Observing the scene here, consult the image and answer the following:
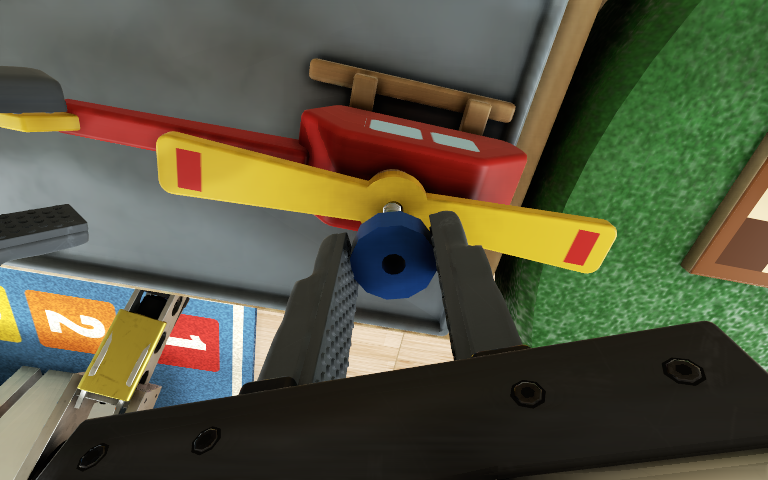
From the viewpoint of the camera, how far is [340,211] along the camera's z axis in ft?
0.58

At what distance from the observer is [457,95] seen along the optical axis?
0.786ft

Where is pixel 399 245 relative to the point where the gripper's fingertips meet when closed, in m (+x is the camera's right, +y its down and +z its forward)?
(0.002, 0.000, -0.015)

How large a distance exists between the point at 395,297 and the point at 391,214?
3.2 cm

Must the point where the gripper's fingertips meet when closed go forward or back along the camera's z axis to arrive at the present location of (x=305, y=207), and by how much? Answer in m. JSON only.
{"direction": "forward", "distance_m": 0.024}

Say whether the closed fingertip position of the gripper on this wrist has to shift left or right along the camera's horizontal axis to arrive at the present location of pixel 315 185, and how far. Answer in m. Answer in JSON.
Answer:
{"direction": "left", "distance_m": 0.034}

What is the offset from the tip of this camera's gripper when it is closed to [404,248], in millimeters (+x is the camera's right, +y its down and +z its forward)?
(4, 1, -15)

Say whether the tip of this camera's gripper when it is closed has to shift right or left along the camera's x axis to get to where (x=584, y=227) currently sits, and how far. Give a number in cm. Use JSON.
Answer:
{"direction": "right", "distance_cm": 8.9}

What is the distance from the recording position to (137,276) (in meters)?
0.32

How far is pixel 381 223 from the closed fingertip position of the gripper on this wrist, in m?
0.02

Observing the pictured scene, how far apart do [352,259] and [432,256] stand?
1.13 inches

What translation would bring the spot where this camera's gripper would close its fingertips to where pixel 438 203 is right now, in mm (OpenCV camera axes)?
(21, -18, 22)

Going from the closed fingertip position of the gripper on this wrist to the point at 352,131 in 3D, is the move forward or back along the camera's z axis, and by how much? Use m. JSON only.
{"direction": "forward", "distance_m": 0.030}

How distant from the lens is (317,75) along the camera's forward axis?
0.24 meters

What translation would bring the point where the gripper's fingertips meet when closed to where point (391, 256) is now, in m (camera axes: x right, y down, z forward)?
(-0.001, 0.005, 0.002)

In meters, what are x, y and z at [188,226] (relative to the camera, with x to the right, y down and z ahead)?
(-0.149, -0.010, 0.298)

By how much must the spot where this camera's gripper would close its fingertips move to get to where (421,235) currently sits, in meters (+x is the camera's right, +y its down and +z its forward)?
(0.009, -0.003, -0.017)

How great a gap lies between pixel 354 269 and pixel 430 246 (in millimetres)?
29

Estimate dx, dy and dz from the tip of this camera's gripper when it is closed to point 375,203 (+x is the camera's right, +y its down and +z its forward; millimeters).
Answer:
(-7, -18, 22)

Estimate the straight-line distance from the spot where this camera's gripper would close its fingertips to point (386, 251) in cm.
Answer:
1.4
